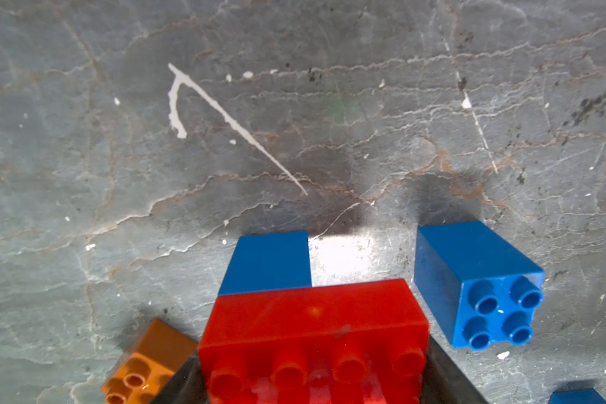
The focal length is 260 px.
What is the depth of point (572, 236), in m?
0.137
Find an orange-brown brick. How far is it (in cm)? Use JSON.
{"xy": [148, 353], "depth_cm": 12.3}
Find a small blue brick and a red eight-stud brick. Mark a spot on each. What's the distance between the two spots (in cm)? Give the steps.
Small blue brick: pixel (269, 264), depth ≈ 10.2 cm
Red eight-stud brick: pixel (312, 320), depth ≈ 7.3 cm
Difference in the image plane ≈ 1.9 cm
Depth difference = 10.2 − 7.3 = 2.9 cm
Straight-line distance = √(difference in the image plane² + depth difference²) = √(1.9² + 2.9²) = 3.5 cm
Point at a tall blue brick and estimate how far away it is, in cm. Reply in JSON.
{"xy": [469, 260], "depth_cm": 10.2}
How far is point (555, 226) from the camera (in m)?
0.134
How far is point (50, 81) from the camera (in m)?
0.096
